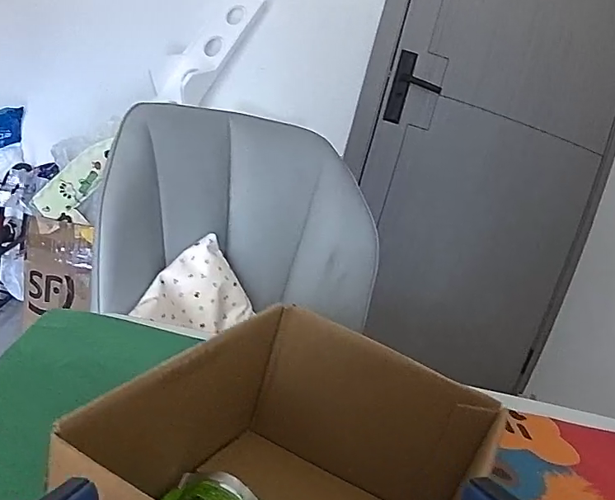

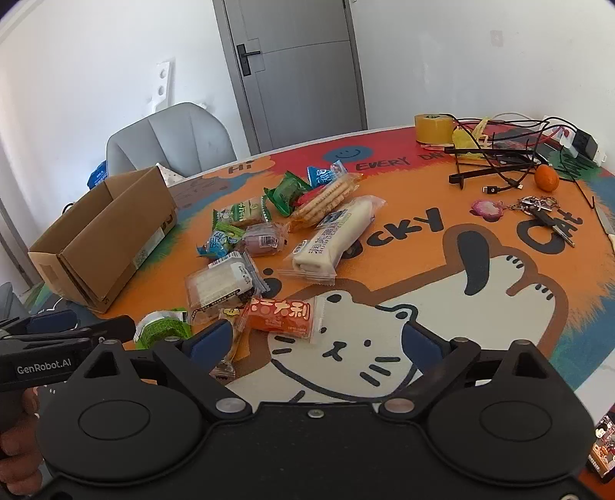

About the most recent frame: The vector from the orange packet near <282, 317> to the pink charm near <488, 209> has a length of 27.1 cm.
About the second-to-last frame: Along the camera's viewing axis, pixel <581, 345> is 177.8 cm out.
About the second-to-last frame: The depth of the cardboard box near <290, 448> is 38.6 cm.
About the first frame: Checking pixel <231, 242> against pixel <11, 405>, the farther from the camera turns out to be pixel <231, 242>.
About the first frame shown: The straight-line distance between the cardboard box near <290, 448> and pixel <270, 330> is 8.5 cm.
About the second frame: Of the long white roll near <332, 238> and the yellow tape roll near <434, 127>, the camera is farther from the yellow tape roll.
